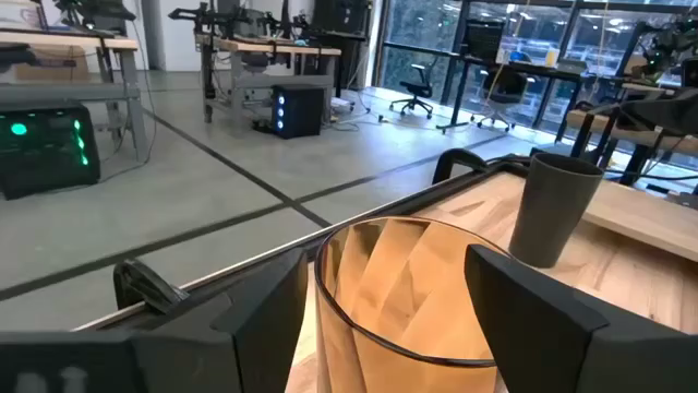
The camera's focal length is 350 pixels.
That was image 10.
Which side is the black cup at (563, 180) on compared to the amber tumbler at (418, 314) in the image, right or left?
right
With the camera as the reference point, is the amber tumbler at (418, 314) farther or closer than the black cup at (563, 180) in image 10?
closer
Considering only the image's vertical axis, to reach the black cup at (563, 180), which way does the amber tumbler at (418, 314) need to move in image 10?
up
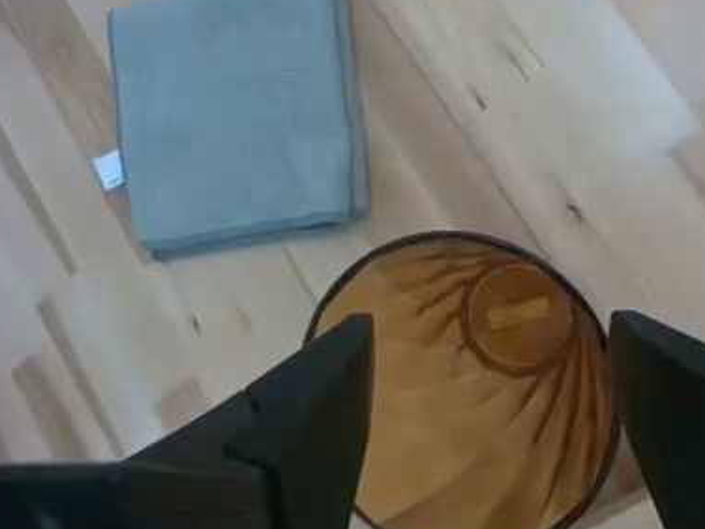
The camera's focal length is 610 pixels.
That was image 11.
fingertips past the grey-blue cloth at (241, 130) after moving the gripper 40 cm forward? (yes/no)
yes
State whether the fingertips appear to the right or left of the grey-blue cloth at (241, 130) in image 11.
right
